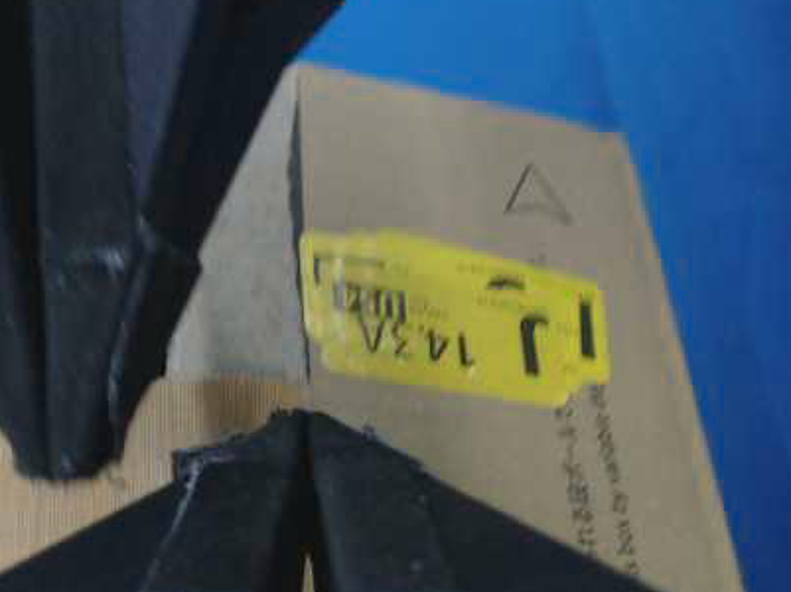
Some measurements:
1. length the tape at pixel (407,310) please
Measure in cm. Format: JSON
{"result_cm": 6.0}
